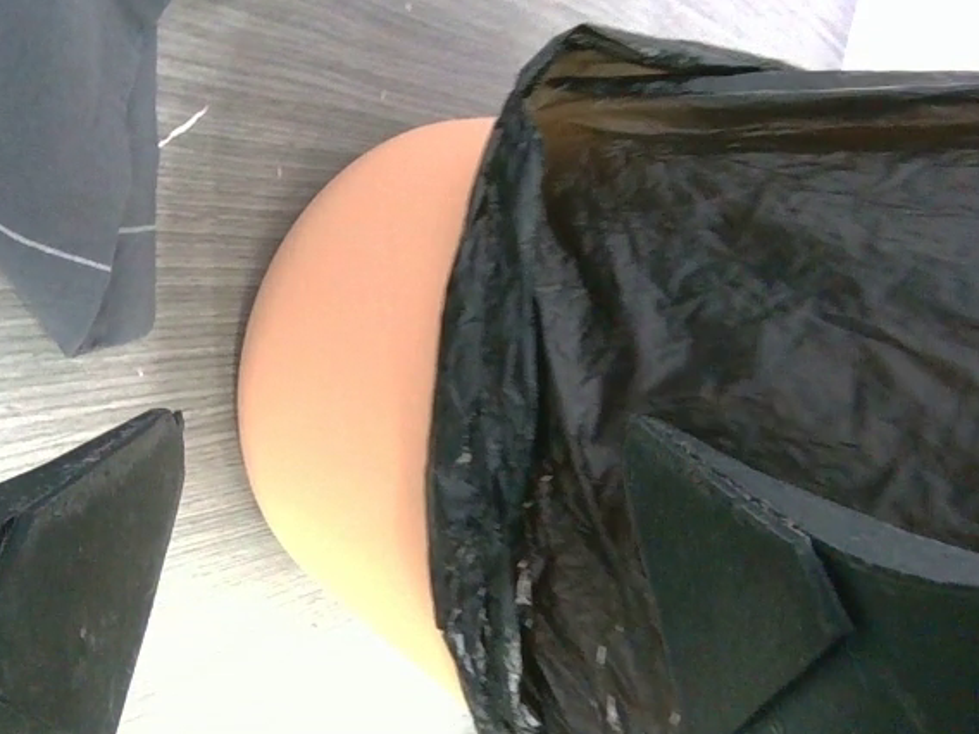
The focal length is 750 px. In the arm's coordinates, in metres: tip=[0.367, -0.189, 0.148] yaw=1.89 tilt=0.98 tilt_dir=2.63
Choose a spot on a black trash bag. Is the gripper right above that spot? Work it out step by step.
Black trash bag: at (804, 297)
Going straight down, the gripper lands at: (109, 319)
Error right in the image ≈ 0.051 m
Error up in the image ≈ 0.026 m
Image right, in the arm's axes = (cos(yaw), sin(yaw)) = (cos(1.89), sin(1.89)) = (-0.314, 0.949)
Image up, in the arm's axes = (-sin(yaw), cos(yaw)) = (-0.949, -0.314)
Move = error right × image right + error up × image up = 0.051 × (-0.314, 0.949) + 0.026 × (-0.949, -0.314) = (-0.041, 0.040) m
Target = tip + move = (0.367, -0.189) + (-0.041, 0.040) = (0.326, -0.149) m
Length of the move = √((-0.041)² + 0.040²) = 0.057 m
Lined up (within 0.02 m)? 0.057 ≥ 0.02, so no
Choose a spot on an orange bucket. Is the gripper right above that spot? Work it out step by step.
Orange bucket: at (355, 381)
Going straight down, the gripper lands at: (109, 319)
Error right in the image ≈ 0.037 m
Error up in the image ≈ -0.013 m
Image right, in the arm's axes = (cos(yaw), sin(yaw)) = (cos(1.89), sin(1.89)) = (-0.314, 0.949)
Image up, in the arm's axes = (-sin(yaw), cos(yaw)) = (-0.949, -0.314)
Move = error right × image right + error up × image up = 0.037 × (-0.314, 0.949) + (-0.013) × (-0.949, -0.314) = (0.001, 0.039) m
Target = tip + move = (0.367, -0.189) + (0.001, 0.039) = (0.368, -0.150) m
Length of the move = √(0.001² + 0.039²) = 0.039 m
Lined up (within 0.02 m)? 0.039 ≥ 0.02, so no
